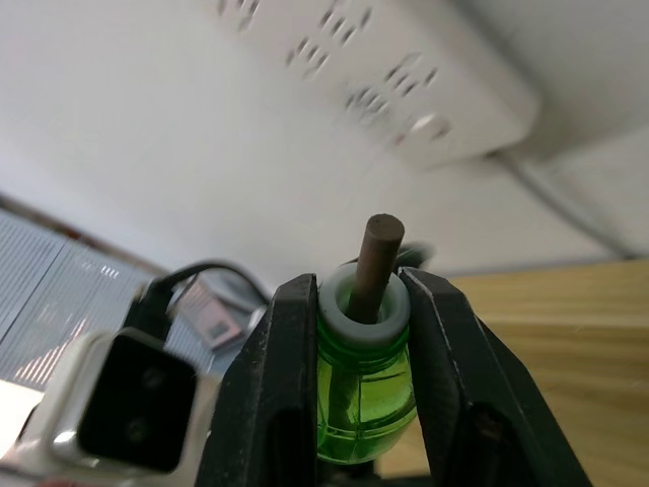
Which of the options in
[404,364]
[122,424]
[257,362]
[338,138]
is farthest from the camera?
[338,138]

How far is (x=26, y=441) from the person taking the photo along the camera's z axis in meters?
0.121

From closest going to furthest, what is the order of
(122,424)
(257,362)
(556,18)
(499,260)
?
(257,362) < (122,424) < (556,18) < (499,260)

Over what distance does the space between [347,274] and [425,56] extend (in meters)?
0.144

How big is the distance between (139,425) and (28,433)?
0.032 metres

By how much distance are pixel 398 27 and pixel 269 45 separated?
7.6cm

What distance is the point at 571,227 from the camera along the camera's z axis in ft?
1.066

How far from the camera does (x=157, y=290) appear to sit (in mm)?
188

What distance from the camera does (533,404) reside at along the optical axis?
0.062m

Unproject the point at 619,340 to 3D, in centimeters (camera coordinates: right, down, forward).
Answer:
(20.8, 6.7, 27.6)

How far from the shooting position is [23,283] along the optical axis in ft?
3.774

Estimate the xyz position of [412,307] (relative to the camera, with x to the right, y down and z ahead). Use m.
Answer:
(0.019, 0.014, 0.088)

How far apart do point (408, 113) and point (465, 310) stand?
0.178 m

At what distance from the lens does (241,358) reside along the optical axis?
0.069 metres

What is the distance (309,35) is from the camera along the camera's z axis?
0.200 m

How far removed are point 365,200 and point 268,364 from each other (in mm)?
363

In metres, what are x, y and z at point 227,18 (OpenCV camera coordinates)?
(-0.053, -0.122, 0.209)

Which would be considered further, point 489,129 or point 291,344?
point 489,129

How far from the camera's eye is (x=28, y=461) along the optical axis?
0.120m

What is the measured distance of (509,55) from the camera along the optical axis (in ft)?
0.654

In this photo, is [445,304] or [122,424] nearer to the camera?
[445,304]

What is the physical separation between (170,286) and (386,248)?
150 millimetres

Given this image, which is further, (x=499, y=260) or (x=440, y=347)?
(x=499, y=260)
